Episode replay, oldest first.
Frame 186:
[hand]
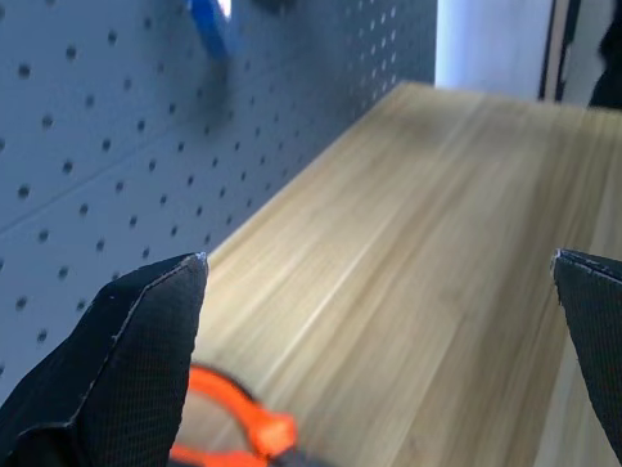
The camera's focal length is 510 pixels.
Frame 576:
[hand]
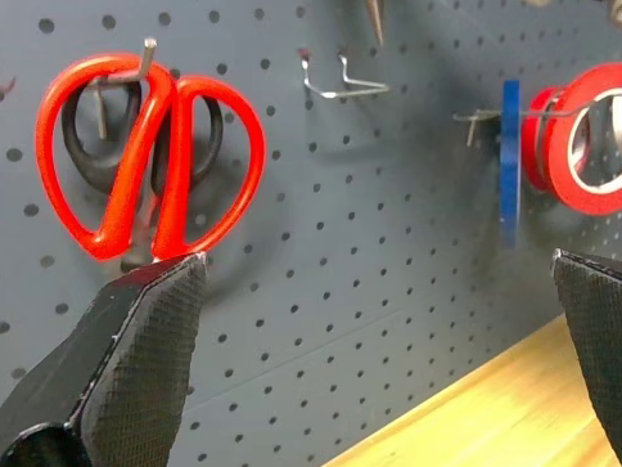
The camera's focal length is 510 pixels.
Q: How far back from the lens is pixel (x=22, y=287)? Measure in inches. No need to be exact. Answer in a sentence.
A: The range from the camera to pixel (x=22, y=287) is 9 inches.
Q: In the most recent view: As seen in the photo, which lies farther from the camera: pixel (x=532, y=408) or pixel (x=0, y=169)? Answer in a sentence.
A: Given pixel (x=532, y=408) and pixel (x=0, y=169), the farther one from the lens is pixel (x=532, y=408).
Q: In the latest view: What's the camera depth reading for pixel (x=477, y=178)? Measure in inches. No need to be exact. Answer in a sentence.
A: Relative to the camera, pixel (x=477, y=178) sits at a depth of 15 inches.
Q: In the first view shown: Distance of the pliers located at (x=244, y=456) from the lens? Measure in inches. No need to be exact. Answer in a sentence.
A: The pliers located at (x=244, y=456) has a depth from the camera of 9 inches.
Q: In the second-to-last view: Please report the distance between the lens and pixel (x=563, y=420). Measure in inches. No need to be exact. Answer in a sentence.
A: Along the camera's viewing axis, pixel (x=563, y=420) is 9 inches out.
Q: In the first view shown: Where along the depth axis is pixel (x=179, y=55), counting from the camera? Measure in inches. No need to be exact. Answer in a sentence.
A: Along the camera's viewing axis, pixel (x=179, y=55) is 11 inches out.
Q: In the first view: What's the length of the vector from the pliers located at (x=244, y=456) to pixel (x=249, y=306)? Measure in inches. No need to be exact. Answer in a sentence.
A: The straight-line distance between the pliers located at (x=244, y=456) and pixel (x=249, y=306) is 4 inches.
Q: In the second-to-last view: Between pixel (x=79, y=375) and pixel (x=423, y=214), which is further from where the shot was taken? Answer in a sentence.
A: Of pixel (x=423, y=214) and pixel (x=79, y=375), the more distant from the viewpoint is pixel (x=423, y=214).
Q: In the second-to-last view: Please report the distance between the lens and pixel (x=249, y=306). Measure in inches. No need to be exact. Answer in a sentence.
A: The distance between the lens and pixel (x=249, y=306) is 13 inches.
